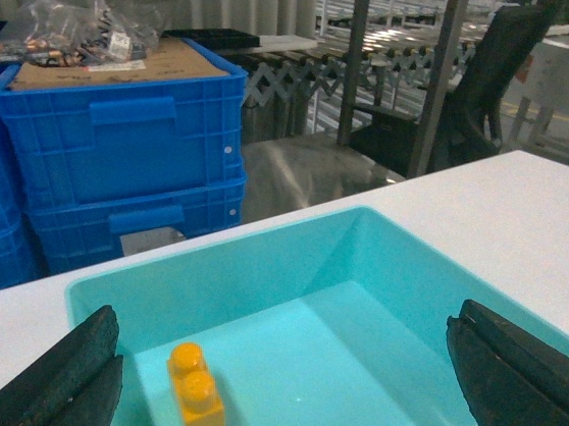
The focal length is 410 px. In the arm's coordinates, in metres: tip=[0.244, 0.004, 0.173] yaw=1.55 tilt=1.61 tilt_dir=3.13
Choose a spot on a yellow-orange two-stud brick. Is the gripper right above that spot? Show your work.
Yellow-orange two-stud brick: pixel (197, 407)
Going straight down, the gripper lands: below the picture
Gap right in the picture ≈ -0.050 m
Gap up in the picture ≈ 0.120 m
Picture right, in the arm's axes = (cos(yaw), sin(yaw)) = (cos(1.55), sin(1.55)) = (0.021, 1.000)
Picture up, in the arm's axes = (-sin(yaw), cos(yaw)) = (-1.000, 0.021)
Move = gap right × picture right + gap up × picture up = -0.050 × (0.021, 1.000) + 0.120 × (-1.000, 0.021) = (-0.121, -0.047) m
Goal = tip + move = (0.244, 0.004) + (-0.121, -0.047) = (0.123, -0.043) m
Length of the move = √((-0.121)² + (-0.047)²) = 0.130 m
Lined up (within 0.02 m)? 0.130 ≥ 0.02, so no
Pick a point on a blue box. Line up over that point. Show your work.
Blue box: pixel (253, 259)
Going straight down, the gripper lands: below the picture
Gap right in the picture ≈ -0.009 m
Gap up in the picture ≈ 0.270 m
Picture right, in the arm's axes = (cos(yaw), sin(yaw)) = (cos(1.55), sin(1.55)) = (0.021, 1.000)
Picture up, in the arm's axes = (-sin(yaw), cos(yaw)) = (-1.000, 0.021)
Move = gap right × picture right + gap up × picture up = -0.009 × (0.021, 1.000) + 0.270 × (-1.000, 0.021) = (-0.270, -0.003) m
Goal = tip + move = (0.244, 0.004) + (-0.270, -0.003) = (-0.026, 0.001) m
Length of the move = √((-0.270)² + (-0.003)²) = 0.270 m
Lined up before moving (within 0.02 m)? 0.270 ≥ 0.02, so no
